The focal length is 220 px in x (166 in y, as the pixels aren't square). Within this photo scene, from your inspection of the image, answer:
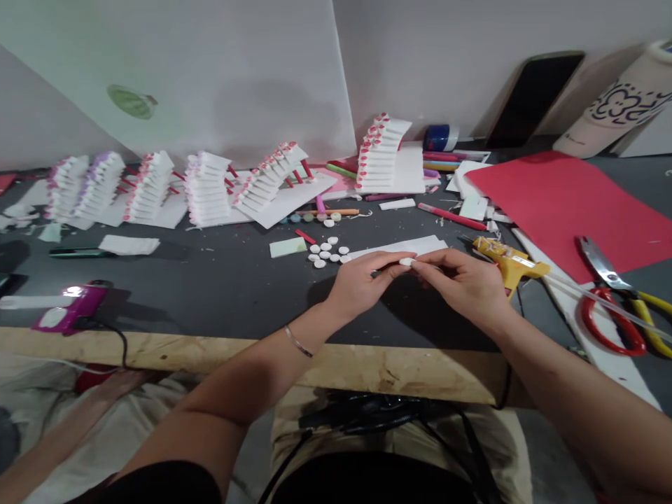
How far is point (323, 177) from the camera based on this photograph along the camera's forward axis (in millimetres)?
447

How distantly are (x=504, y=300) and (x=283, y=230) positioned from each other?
1.185 feet

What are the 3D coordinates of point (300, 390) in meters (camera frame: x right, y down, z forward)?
(-0.067, 0.348, 0.412)

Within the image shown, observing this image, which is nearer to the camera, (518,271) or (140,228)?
(518,271)

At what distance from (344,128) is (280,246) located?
0.999 ft

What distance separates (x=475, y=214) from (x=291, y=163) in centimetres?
34.2

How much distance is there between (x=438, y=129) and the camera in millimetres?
434

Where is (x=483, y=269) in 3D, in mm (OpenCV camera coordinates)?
(152, 24, 221)

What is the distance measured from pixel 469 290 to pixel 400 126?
396 mm

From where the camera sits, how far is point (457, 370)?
0.27m

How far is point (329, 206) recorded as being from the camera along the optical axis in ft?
1.45

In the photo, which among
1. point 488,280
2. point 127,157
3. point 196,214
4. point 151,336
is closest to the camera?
point 488,280

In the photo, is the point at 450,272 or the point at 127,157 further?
the point at 127,157

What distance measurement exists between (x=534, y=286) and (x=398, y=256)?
220 millimetres

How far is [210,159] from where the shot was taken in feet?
1.45

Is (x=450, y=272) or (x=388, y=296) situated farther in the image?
(x=388, y=296)

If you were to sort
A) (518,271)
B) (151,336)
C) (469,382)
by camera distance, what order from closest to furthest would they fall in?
1. (469,382)
2. (518,271)
3. (151,336)

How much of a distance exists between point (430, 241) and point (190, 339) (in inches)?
17.22

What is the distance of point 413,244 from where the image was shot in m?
0.37

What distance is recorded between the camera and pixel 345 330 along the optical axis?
1.017 feet

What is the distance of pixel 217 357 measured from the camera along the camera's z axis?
0.33 meters

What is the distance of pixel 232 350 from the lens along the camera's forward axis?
0.33m

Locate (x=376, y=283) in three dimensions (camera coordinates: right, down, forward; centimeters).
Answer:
(4.8, 5.0, 25.9)
